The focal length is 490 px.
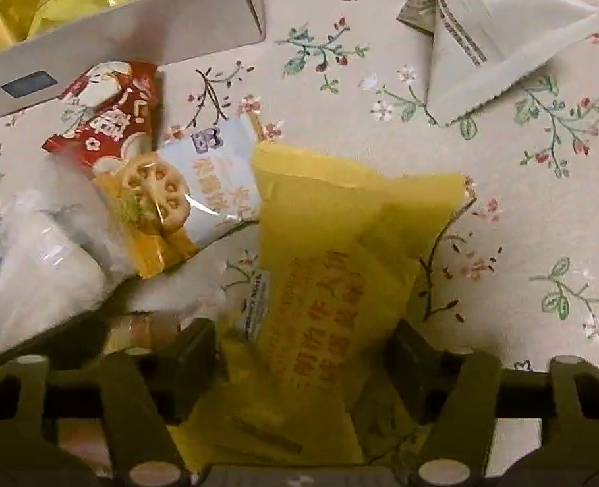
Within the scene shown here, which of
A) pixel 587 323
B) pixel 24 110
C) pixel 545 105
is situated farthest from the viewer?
pixel 24 110

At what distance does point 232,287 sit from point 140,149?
64 millimetres

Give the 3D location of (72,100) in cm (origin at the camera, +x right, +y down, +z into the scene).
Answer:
(-9.5, -5.9, 18.3)

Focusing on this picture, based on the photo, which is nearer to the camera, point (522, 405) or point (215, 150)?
point (522, 405)

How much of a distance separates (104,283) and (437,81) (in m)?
0.14

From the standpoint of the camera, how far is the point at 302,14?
211mm

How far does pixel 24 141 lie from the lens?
0.23m

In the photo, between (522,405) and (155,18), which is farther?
(155,18)

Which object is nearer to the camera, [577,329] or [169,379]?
[169,379]

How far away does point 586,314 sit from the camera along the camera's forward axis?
0.15 metres

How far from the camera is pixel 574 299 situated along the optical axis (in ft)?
0.50

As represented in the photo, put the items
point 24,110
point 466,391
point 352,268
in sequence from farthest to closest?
point 24,110 → point 352,268 → point 466,391

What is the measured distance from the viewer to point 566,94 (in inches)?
6.87

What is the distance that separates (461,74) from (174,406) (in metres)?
0.15

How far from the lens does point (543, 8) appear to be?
13.6 centimetres

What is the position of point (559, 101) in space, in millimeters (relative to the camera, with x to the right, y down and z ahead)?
(107, -57, 174)

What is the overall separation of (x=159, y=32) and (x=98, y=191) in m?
0.08

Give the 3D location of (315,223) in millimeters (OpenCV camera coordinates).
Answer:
(4, -5, 129)

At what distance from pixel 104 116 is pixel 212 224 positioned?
0.06m

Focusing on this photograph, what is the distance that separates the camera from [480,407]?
73mm

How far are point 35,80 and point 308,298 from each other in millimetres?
187

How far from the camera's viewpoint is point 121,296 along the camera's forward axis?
18.7 cm

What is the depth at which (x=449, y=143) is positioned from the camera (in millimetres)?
179
